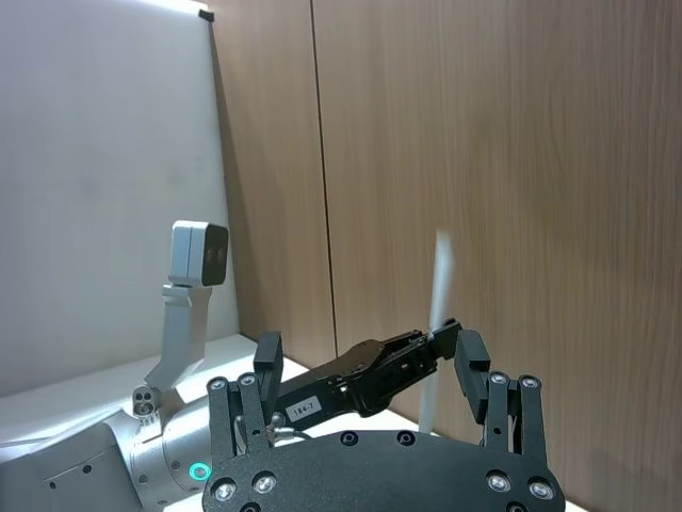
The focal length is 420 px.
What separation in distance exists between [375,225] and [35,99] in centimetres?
60.5

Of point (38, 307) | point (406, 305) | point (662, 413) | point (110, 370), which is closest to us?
point (662, 413)

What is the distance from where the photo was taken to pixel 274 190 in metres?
0.735

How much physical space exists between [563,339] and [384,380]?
0.660 feet

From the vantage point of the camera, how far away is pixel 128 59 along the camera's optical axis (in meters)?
0.754

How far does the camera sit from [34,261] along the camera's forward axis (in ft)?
2.325

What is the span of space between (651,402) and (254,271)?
2.228 feet

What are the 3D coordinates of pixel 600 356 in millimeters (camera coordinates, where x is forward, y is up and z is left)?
(343, -83, -213)

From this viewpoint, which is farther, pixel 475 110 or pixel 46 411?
pixel 46 411

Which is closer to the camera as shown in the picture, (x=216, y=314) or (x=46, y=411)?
(x=46, y=411)

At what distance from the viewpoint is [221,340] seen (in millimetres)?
903

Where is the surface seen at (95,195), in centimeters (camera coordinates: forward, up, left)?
(75.3, 10.9, 44.9)

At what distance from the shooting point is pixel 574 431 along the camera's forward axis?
14.52 inches

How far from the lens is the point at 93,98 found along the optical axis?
729 mm

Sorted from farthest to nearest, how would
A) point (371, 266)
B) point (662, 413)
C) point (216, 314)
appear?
1. point (216, 314)
2. point (371, 266)
3. point (662, 413)

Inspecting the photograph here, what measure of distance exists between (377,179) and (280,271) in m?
0.310

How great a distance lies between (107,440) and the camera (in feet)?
0.872

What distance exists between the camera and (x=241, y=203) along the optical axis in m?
0.852

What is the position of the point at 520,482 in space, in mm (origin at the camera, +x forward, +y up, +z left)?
(102, -56, -44)

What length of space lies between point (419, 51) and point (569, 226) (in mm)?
242

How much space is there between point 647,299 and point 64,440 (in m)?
0.414

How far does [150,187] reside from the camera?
0.808 metres
